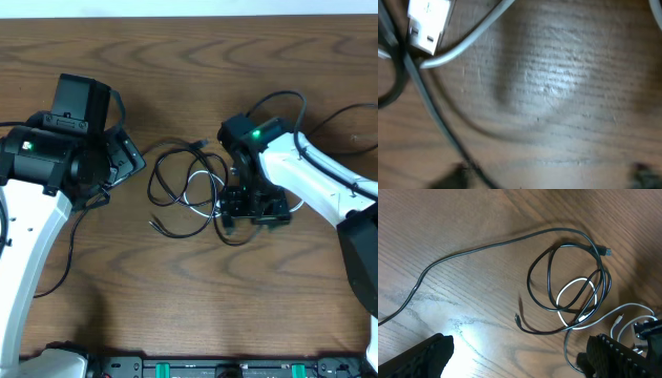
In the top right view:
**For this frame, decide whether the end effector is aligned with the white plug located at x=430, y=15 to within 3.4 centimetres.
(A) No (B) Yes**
A

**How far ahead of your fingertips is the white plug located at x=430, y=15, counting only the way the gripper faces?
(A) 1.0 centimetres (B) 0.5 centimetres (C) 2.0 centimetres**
C

